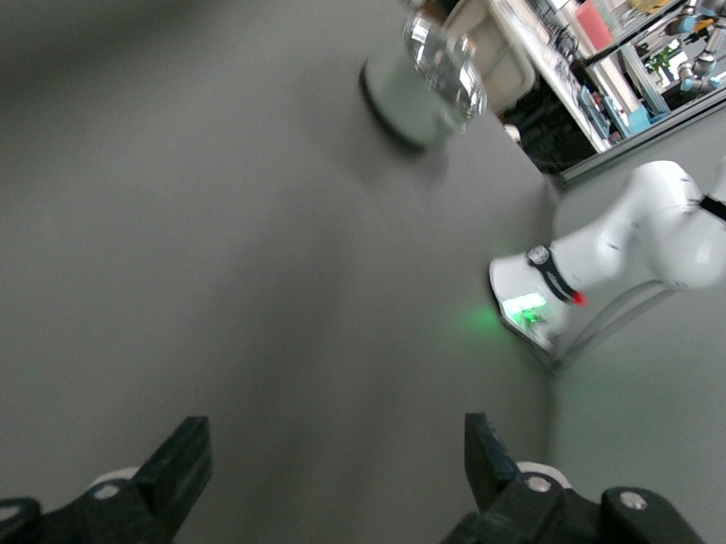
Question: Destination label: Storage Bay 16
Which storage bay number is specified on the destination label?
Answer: Storage Bay 16

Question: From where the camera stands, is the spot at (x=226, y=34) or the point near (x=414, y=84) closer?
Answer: the spot at (x=226, y=34)

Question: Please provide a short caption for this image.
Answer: Robotic workspace viewed from a gripper camera

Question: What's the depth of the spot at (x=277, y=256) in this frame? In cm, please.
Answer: ~59.9 cm

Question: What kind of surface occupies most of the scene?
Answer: Most of the scene is occupied by a plain, smooth grey surface.

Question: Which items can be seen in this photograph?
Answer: The view includes a white robot arm, a pale green container with a shiny silver top, black gripper fingers, and a cluttered background area.

